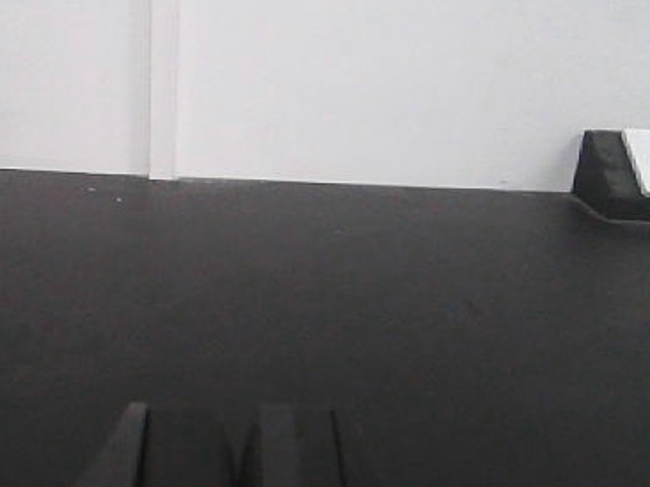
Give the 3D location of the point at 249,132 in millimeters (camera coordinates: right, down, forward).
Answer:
(-75, -111, 878)

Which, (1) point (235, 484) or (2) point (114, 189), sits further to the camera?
(2) point (114, 189)

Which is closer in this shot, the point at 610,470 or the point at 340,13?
the point at 610,470

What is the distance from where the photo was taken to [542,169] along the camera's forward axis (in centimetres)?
93.4

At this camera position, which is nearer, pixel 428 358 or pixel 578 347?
pixel 428 358

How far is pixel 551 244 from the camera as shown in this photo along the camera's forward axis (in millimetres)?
784

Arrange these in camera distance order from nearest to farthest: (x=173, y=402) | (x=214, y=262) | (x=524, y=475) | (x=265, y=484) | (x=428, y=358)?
(x=265, y=484)
(x=524, y=475)
(x=173, y=402)
(x=428, y=358)
(x=214, y=262)

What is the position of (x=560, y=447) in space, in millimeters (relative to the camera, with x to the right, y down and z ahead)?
(122, 106, 474)

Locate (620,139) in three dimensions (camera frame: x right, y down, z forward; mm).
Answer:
(292, -103, 911)

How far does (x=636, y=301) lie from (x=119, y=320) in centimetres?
37.9

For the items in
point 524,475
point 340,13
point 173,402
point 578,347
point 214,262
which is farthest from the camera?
point 340,13

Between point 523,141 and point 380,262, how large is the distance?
0.291m

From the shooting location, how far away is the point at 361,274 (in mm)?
676

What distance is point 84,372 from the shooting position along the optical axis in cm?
49.6

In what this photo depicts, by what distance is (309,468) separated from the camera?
0.332 ft

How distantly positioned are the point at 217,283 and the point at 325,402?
174 millimetres

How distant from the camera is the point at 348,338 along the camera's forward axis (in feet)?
1.874

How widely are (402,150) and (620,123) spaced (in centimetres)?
22.2

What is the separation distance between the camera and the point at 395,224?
796 mm

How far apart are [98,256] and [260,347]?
7.29 inches

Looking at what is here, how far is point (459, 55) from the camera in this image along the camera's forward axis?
34.68 inches

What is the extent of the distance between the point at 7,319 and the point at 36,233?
160mm

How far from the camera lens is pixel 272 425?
0.352 ft
